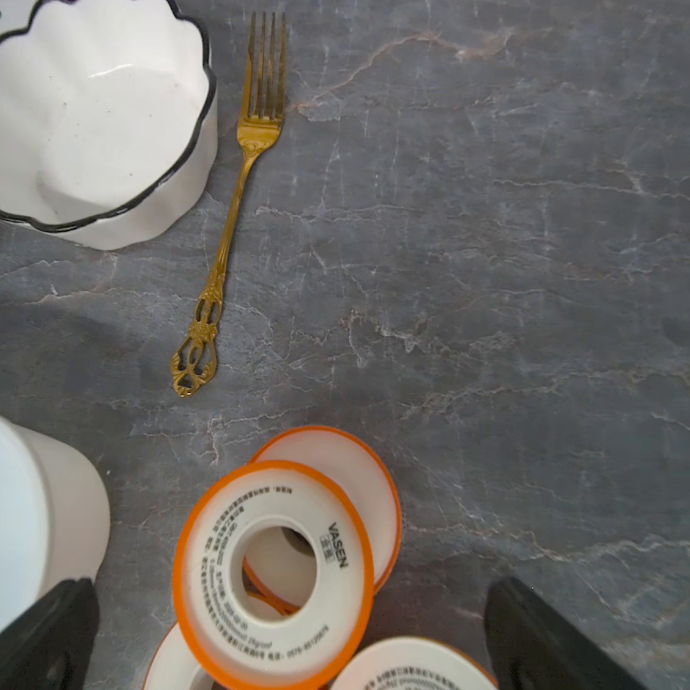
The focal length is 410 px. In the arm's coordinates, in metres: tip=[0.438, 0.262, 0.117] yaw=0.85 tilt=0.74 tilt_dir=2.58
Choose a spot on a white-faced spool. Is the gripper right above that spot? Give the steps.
White-faced spool: pixel (409, 686)
Spot straight below the gripper: (312, 561)
Offset right in the image ≈ 0.032 m
Offset up in the image ≈ -0.037 m
Image right, in the arm's axes = (cos(yaw), sin(yaw)) = (cos(0.85), sin(0.85)) = (0.660, 0.751)
Image up, in the arm's axes = (-sin(yaw), cos(yaw)) = (-0.751, 0.660)
Move = offset right × image right + offset up × image up = 0.032 × (0.660, 0.751) + (-0.037) × (-0.751, 0.660) = (0.049, 0.000) m
New position = tip + move = (0.438, 0.262) + (0.049, 0.000) = (0.487, 0.262) m
Length of the move = √(0.049² + 0.000²) = 0.049 m
Lined up (within 0.02 m)? 0.049 ≥ 0.02, so no
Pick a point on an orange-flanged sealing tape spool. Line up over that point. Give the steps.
Orange-flanged sealing tape spool: pixel (271, 659)
Spot straight below the gripper: (312, 561)
Offset right in the image ≈ -0.013 m
Offset up in the image ≈ -0.026 m
Image right, in the arm's axes = (cos(yaw), sin(yaw)) = (cos(0.85), sin(0.85)) = (0.660, 0.751)
Image up, in the arm's axes = (-sin(yaw), cos(yaw)) = (-0.751, 0.660)
Move = offset right × image right + offset up × image up = -0.013 × (0.660, 0.751) + (-0.026) × (-0.751, 0.660) = (0.011, -0.027) m
New position = tip + move = (0.438, 0.262) + (0.011, -0.027) = (0.449, 0.235) m
Length of the move = √(0.011² + (-0.027)²) = 0.029 m
Lined up to begin with (within 0.02 m)? 0.029 ≥ 0.02, so no
